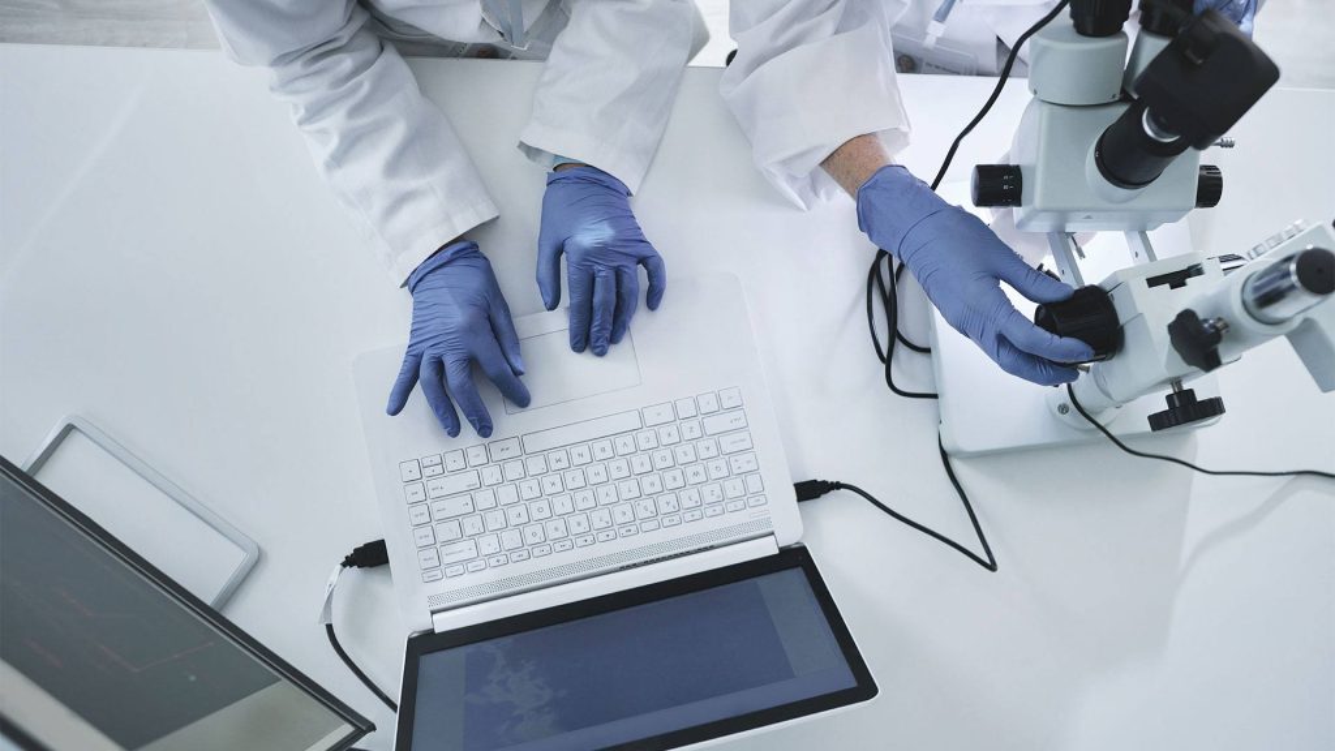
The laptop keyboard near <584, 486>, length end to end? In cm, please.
about 26.9 centimeters
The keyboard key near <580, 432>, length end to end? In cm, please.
about 9.1 centimeters
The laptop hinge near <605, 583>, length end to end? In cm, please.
about 26.3 centimeters
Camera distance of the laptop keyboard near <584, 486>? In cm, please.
about 71.3 centimeters
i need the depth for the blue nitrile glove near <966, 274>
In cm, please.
about 71.7 centimeters
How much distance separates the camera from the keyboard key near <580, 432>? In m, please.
about 0.719 meters
